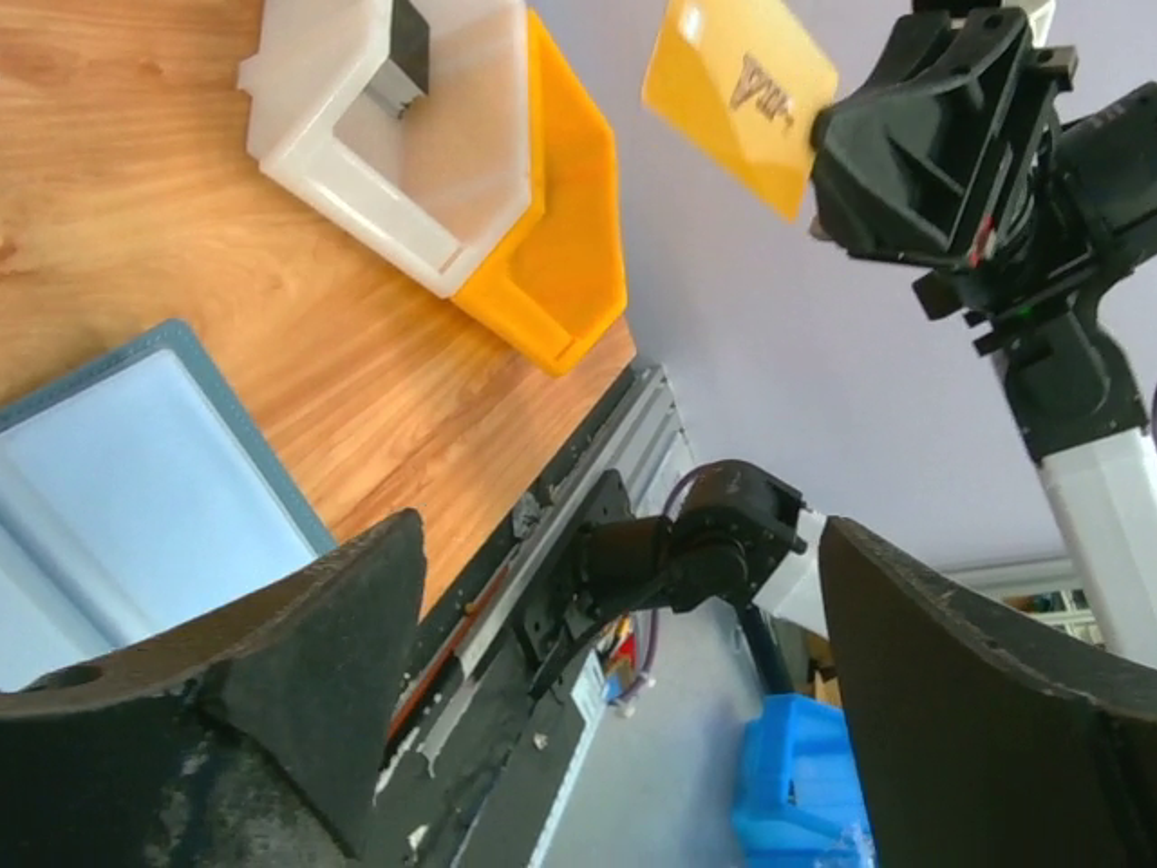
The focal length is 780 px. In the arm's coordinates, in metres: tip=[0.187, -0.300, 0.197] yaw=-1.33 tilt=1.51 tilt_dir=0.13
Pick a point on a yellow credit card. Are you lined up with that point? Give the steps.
Yellow credit card: pixel (740, 85)
Where the gripper would land if lowered vertically: (32, 655)
Gap right in the picture ≈ 0.019 m
Gap up in the picture ≈ 0.147 m
Picture right, in the arm's axes = (cos(yaw), sin(yaw)) = (cos(-1.33), sin(-1.33)) = (0.238, -0.971)
Picture up, in the arm's axes = (-sin(yaw), cos(yaw)) = (0.971, 0.238)
Move = gap right · picture right + gap up · picture up = 0.019 · (0.238, -0.971) + 0.147 · (0.971, 0.238) = (0.147, 0.017) m
New position = tip + move = (0.187, -0.300) + (0.147, 0.017) = (0.334, -0.283) m
Length of the move = √(0.147² + 0.017²) = 0.148 m
Lined up (within 0.02 m)? 0.148 ≥ 0.02, so no
